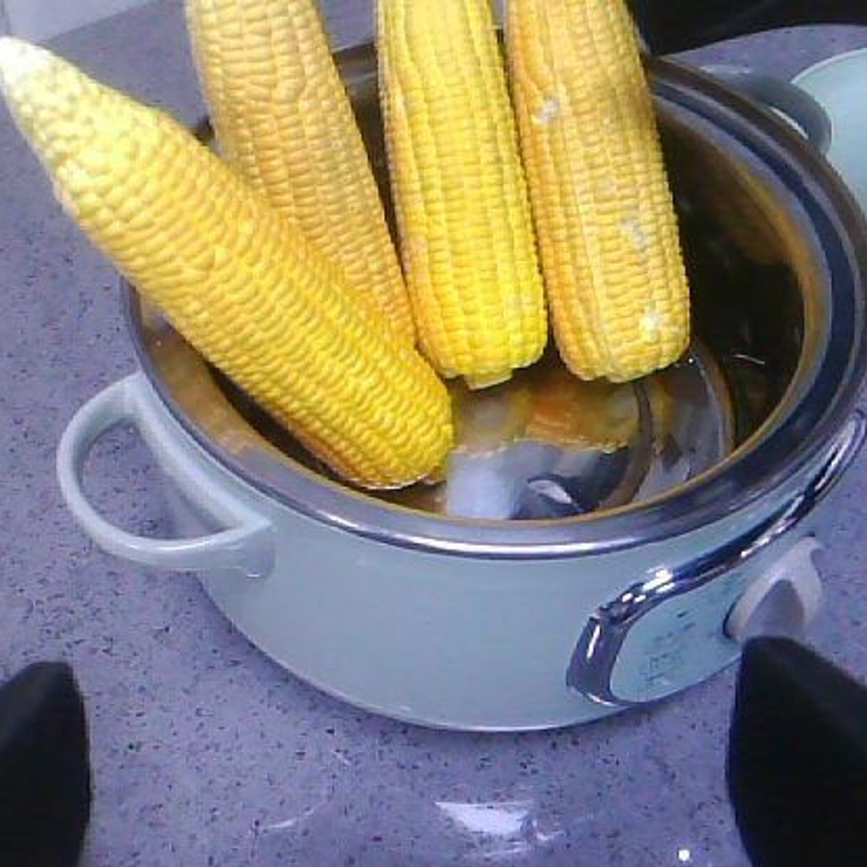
[request] As the wrist camera sees it, which direction, right or left, takes the gripper away from contact with the corn at (191, 235)?
[reply] Right.
[request] To put the corn at (191, 235) at the image centre by turning the camera, should the camera turn left or right?
[reply] Left.
